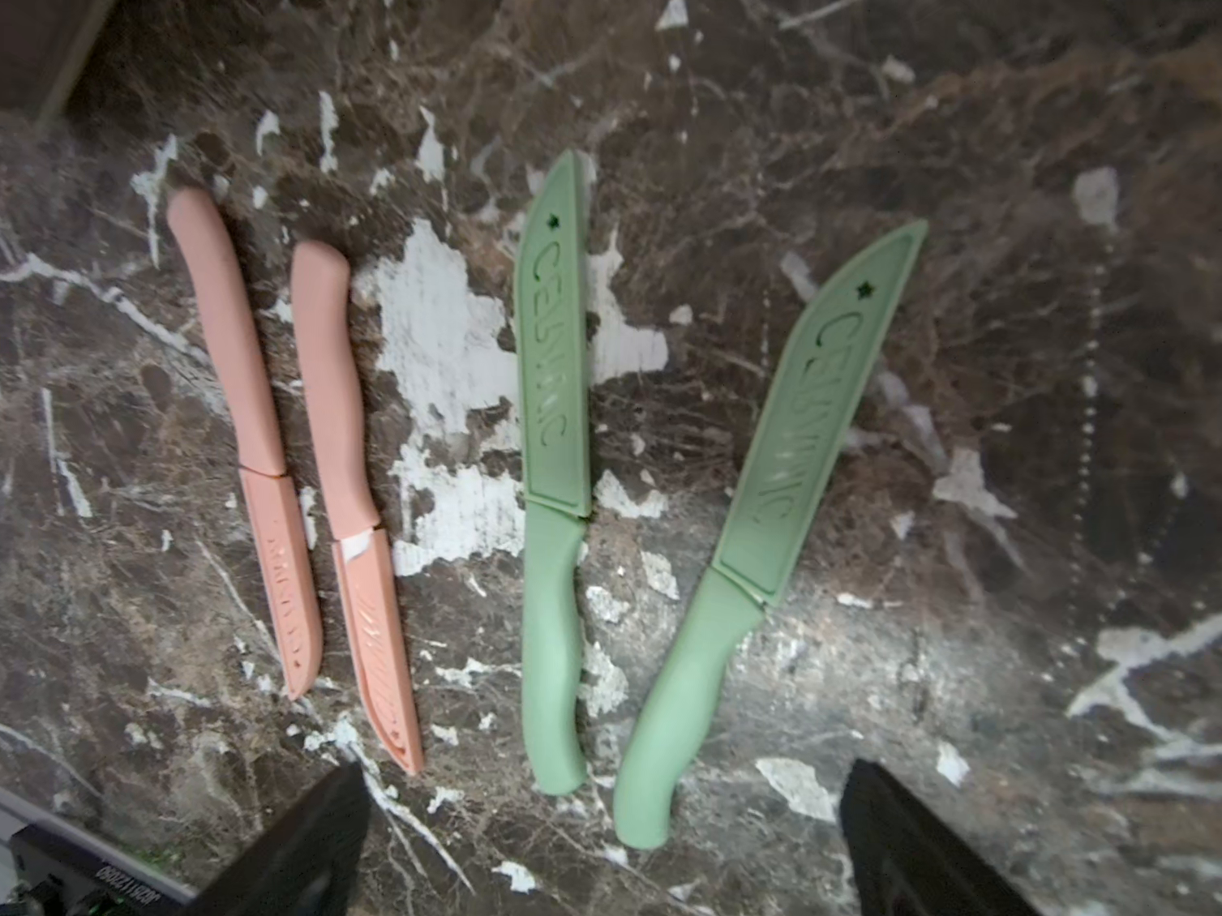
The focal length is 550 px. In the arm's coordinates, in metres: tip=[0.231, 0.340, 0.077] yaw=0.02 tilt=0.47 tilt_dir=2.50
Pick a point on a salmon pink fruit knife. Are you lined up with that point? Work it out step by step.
Salmon pink fruit knife: pixel (334, 403)
Going straight down, the gripper lands at: (683, 649)
Error right in the picture ~ -0.113 m
Error up in the picture ~ 0.060 m
Picture right, in the arm's axes = (cos(yaw), sin(yaw)) = (cos(0.02), sin(0.02)) = (1.000, 0.020)
Picture up, in the arm's axes = (-sin(yaw), cos(yaw)) = (-0.020, 1.000)
Move = error right * picture right + error up * picture up = -0.113 * (1.000, 0.020) + 0.060 * (-0.020, 1.000) = (-0.114, 0.058) m
Goal = tip + move = (0.231, 0.340) + (-0.114, 0.058) = (0.117, 0.398) m
Length of the move = sqrt((-0.114)**2 + 0.058**2) = 0.128 m
Lined up (within 0.02 m)? 0.128 >= 0.02, so no
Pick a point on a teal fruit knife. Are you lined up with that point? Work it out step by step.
Teal fruit knife: pixel (842, 326)
Going straight down, the gripper lands at: (683, 649)
Error right in the picture ~ 0.034 m
Error up in the picture ~ 0.078 m
Picture right, in the arm's axes = (cos(yaw), sin(yaw)) = (cos(0.02), sin(0.02)) = (1.000, 0.020)
Picture up, in the arm's axes = (-sin(yaw), cos(yaw)) = (-0.020, 1.000)
Move = error right * picture right + error up * picture up = 0.034 * (1.000, 0.020) + 0.078 * (-0.020, 1.000) = (0.032, 0.079) m
Goal = tip + move = (0.231, 0.340) + (0.032, 0.079) = (0.263, 0.419) m
Length of the move = sqrt(0.032**2 + 0.079**2) = 0.085 m
Lined up (within 0.02 m)? 0.085 >= 0.02, so no
